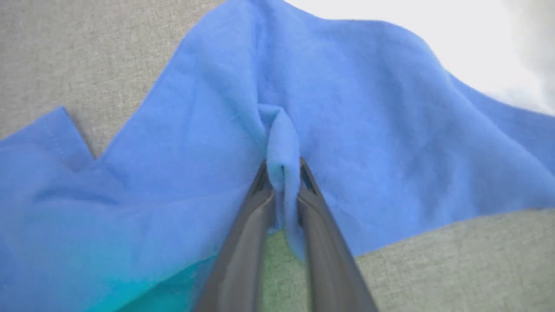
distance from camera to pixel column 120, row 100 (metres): 0.108
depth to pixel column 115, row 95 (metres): 0.109
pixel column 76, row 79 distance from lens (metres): 0.110
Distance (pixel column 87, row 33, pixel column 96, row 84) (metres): 0.035
